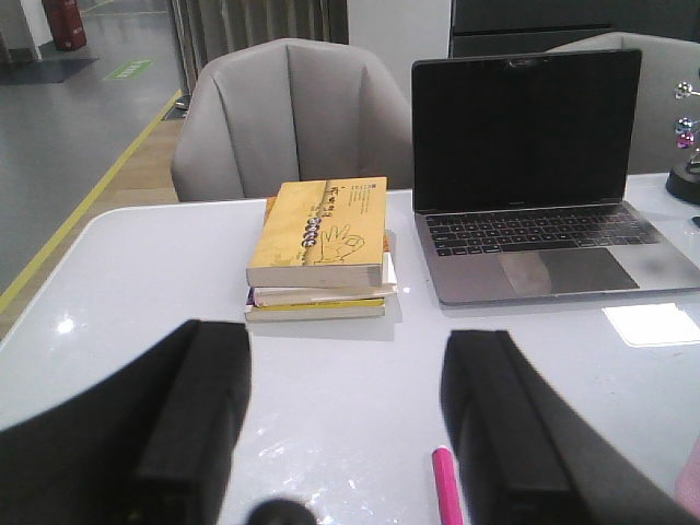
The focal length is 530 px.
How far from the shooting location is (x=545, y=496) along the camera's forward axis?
0.07 meters

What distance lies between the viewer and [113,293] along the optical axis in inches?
25.39

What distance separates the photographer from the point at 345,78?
1.05 meters

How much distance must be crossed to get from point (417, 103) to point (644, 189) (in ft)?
1.26

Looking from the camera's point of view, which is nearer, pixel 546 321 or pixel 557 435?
pixel 557 435

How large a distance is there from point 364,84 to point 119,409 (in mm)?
1020

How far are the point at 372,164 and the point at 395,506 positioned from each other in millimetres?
749

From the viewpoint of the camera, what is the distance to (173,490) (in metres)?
0.07

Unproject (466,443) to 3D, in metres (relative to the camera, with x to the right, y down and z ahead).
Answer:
(0.020, 0.035, 0.093)

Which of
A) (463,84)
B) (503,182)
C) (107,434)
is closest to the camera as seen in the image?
(107,434)

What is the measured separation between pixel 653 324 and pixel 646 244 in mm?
147

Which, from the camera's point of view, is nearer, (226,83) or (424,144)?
(424,144)

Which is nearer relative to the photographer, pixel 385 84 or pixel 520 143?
pixel 520 143

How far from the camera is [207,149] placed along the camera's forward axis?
1.00 m

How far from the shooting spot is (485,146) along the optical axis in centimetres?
73.5

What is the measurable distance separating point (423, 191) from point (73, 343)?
1.543 feet

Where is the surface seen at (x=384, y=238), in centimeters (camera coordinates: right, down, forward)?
(3.9, 0.1, 62.8)

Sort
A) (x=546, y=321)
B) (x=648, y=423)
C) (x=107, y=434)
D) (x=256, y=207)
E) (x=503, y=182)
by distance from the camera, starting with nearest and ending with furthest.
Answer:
(x=107, y=434), (x=648, y=423), (x=546, y=321), (x=503, y=182), (x=256, y=207)

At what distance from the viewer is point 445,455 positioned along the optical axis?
413 millimetres

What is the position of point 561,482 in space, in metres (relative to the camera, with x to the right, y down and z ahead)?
(0.027, 0.032, 0.070)

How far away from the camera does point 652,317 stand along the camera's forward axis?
564mm

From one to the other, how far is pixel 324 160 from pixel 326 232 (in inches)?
20.03

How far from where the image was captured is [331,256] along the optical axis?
0.57 meters
